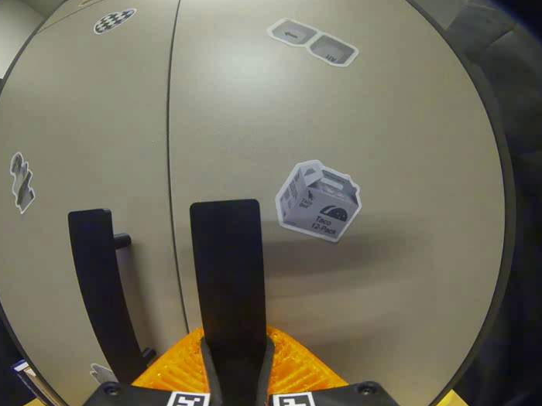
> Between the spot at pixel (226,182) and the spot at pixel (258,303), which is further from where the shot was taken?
The spot at pixel (226,182).
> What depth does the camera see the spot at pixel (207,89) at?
Roughly 142 mm.
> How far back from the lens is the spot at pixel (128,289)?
Roughly 135 mm.
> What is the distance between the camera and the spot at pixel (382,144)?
Roughly 145 mm.
